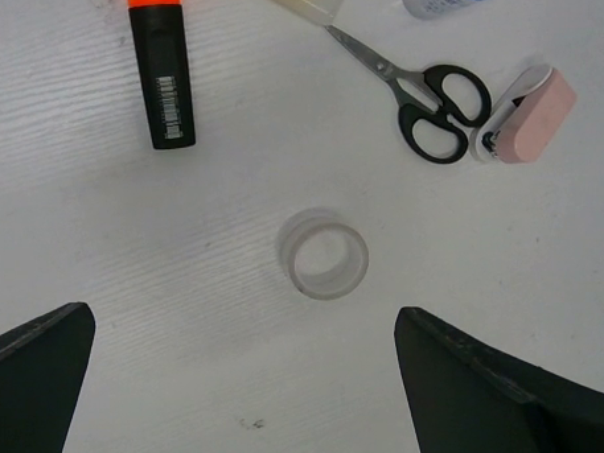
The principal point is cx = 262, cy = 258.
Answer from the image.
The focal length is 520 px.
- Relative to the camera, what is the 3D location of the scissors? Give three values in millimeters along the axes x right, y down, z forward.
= (100, -107, 311)
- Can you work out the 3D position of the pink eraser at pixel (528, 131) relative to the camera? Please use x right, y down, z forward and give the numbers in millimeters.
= (153, -73, 296)
